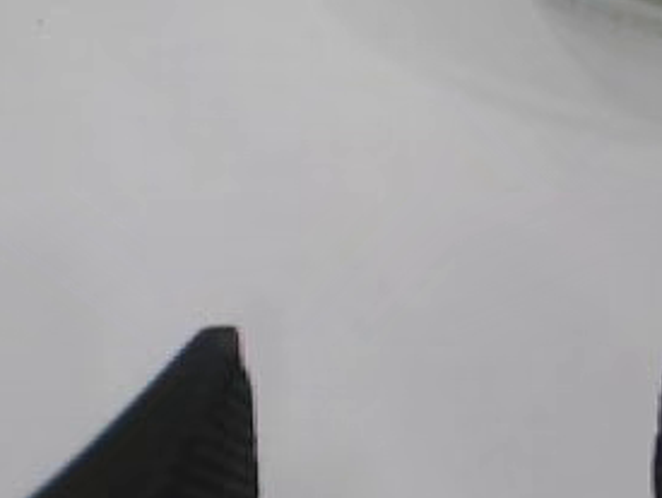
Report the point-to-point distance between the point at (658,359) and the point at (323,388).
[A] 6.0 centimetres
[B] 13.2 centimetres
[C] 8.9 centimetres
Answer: C
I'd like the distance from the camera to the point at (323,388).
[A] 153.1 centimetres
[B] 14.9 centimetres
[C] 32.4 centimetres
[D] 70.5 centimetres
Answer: C
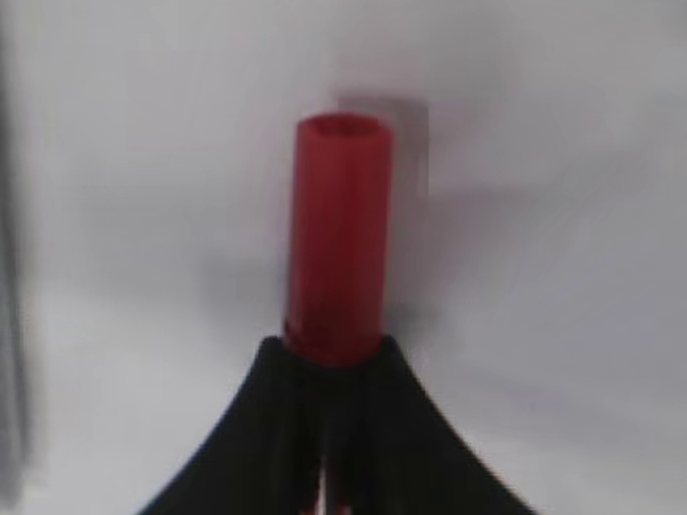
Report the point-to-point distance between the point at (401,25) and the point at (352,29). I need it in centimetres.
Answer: 0.6 centimetres
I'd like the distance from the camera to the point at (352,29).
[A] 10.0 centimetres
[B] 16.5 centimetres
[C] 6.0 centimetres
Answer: A
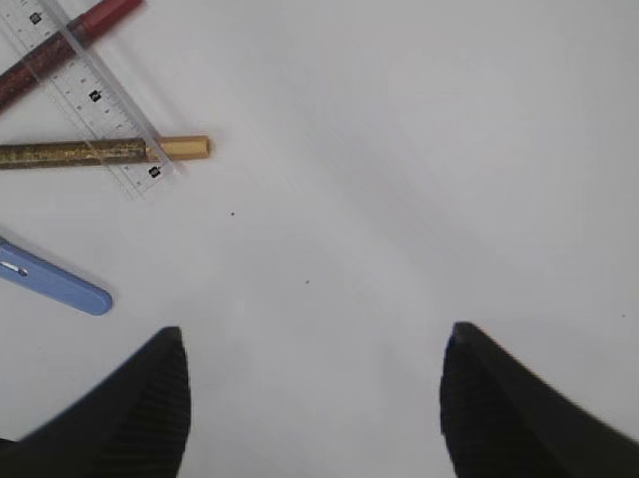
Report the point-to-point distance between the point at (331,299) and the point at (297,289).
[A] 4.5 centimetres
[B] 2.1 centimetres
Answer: B
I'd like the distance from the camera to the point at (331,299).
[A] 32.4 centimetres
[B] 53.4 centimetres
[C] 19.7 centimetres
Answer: A
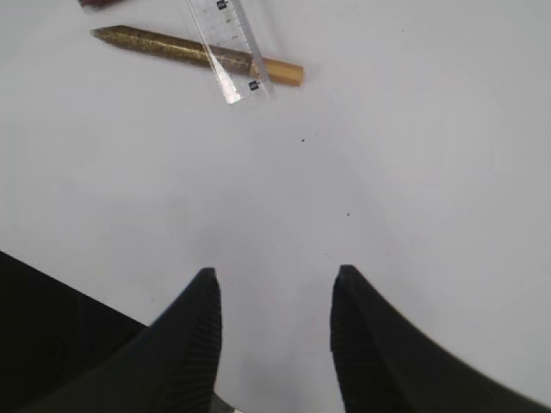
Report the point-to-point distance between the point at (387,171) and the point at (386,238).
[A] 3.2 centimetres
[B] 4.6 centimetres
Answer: B
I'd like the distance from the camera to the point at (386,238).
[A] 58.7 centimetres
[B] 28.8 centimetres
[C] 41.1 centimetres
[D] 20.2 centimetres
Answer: B
